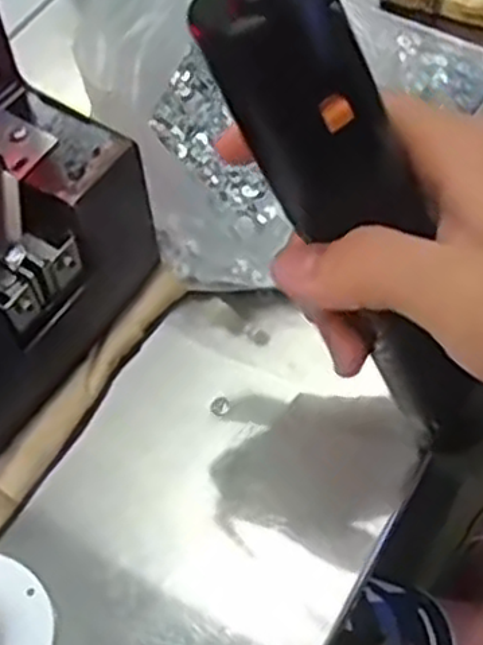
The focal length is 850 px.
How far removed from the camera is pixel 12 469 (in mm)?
328

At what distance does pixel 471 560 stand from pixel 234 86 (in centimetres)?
67.0

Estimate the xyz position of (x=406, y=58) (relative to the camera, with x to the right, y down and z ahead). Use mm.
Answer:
(82, -130, 419)

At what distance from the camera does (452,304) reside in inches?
8.92

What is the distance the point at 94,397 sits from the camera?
34.8 centimetres

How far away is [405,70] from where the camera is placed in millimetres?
417

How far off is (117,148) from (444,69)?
0.191 meters

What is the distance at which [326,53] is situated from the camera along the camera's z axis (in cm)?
21.1

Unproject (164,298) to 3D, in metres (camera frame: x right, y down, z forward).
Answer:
(-0.032, -0.010, 0.368)

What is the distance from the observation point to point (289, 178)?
0.771 feet

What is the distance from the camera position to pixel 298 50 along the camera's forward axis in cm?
20.7

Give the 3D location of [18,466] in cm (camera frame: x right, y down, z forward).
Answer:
(-8.4, 5.5, 32.9)

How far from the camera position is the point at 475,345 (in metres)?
0.229

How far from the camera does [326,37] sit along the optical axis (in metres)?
0.211

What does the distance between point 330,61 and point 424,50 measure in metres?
0.232
